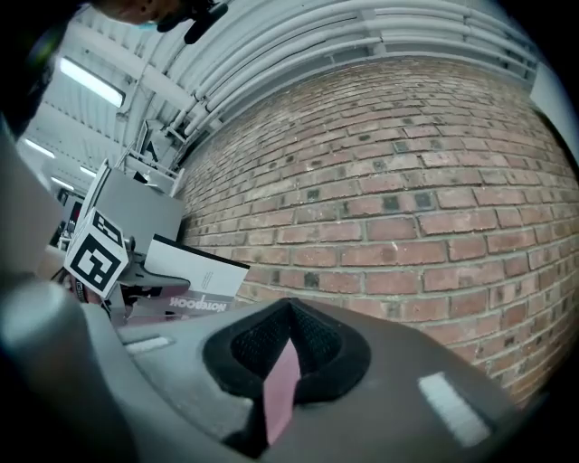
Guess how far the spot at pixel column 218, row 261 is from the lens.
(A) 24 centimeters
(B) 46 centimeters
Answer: A
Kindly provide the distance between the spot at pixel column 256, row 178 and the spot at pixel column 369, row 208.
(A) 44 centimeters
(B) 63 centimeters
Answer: A
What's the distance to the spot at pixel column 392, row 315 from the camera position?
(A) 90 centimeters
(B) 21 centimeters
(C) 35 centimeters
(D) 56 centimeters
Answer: B
